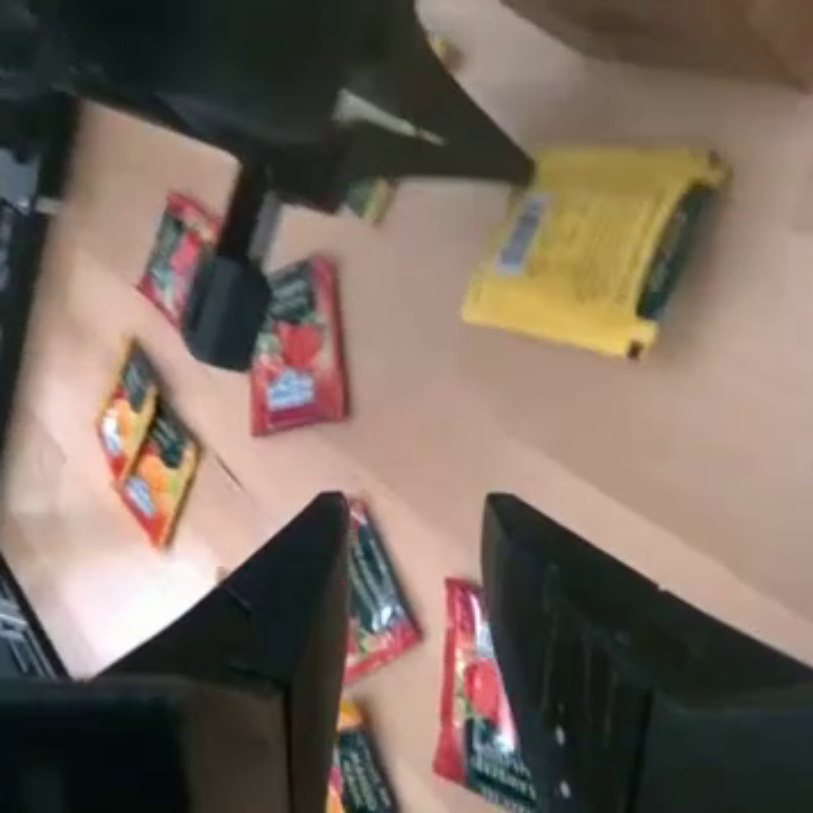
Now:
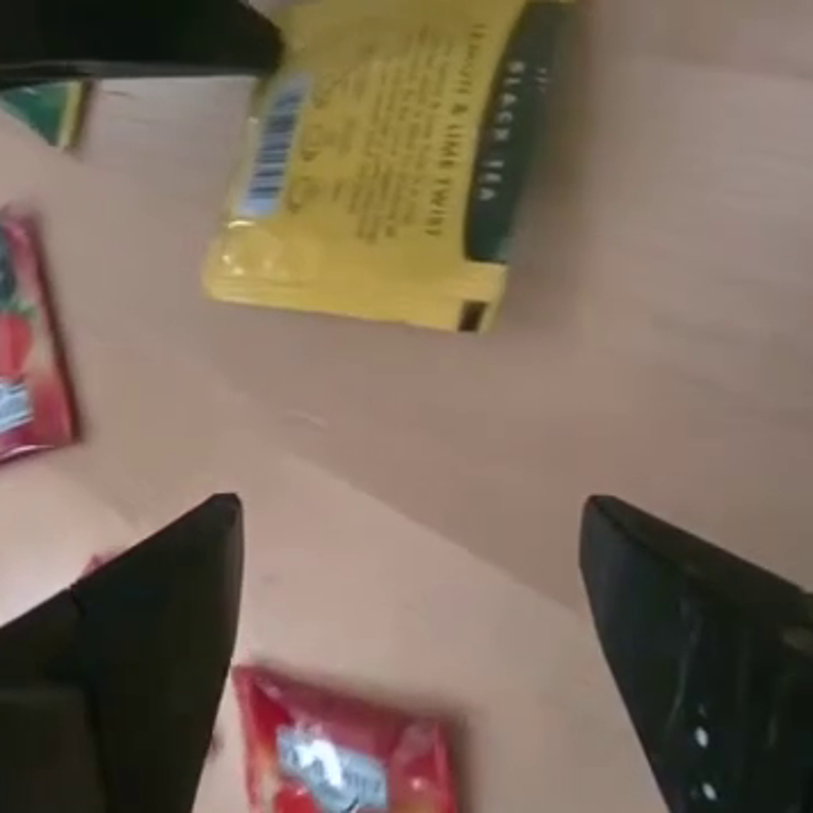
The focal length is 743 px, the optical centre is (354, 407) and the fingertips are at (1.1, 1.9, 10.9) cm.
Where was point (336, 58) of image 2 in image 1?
[570, 189]
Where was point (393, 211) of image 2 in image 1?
[598, 286]
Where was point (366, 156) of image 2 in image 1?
[584, 251]
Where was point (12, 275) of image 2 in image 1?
[313, 300]
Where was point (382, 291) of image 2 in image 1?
[582, 330]
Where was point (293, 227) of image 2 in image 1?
[529, 285]
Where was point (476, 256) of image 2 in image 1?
[641, 315]
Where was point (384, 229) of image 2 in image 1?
[591, 296]
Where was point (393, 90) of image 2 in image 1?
[605, 216]
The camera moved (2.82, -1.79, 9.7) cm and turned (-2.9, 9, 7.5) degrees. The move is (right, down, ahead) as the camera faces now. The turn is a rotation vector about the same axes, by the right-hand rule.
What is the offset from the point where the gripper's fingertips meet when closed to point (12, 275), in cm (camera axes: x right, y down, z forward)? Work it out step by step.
Same point in image 1: (313, 300)
Lens distortion: small
With the camera's turn undone = (313, 300) rotated by (2.9, -9, -7.5) degrees = (177, 273)
Shift in x = 177 − 12 = 165 px
Pixels from centre = 177 − 354 = -177 px
Depth = (focal length × move right − pixels from centre × move ahead) / shift = (743 × 2.82 − (-177) × 9.7) / 165 = (2095.26 − (-1716.9)) / 165 = 3812.16 / 165 = 23.1 cm
Right of the camera = (x − centre x) × depth / focal length = (12 − 354) × 23.1 / 743 = -10.6 cm
Down from the camera = (y − centre y) × depth / focal length = (275 − 407) × 23.1 / 743 = -4.1 cm
From the fingertips = (right, down, depth) − fingertips = (-10.6, -4.1, 23.1) − (1.1, 1.9, 10.9) = (-11.7, -6.0, 12.2) cm
If I closed now, would that point be between the fingertips? no
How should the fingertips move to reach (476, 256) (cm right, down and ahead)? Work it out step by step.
Same point in image 1: (641, 315)
Lens distortion: too large to triangulate
Depth by eye ≈ 12.2 cm
Right of the camera = (x − centre x) × depth / focal length = (476 − 354) × 12.2 / 743 = 2.0 cm
Down from the camera = (y − centre y) × depth / focal length = (256 − 407) × 12.2 / 743 = -2.5 cm
From the fingertips = (right, down, depth) − fingertips = (2.0, -2.5, 12.2) − (1.1, 1.9, 10.9) = (0.9, -4.4, 1.3) cm
If I closed now, would that point be between the fingertips? no
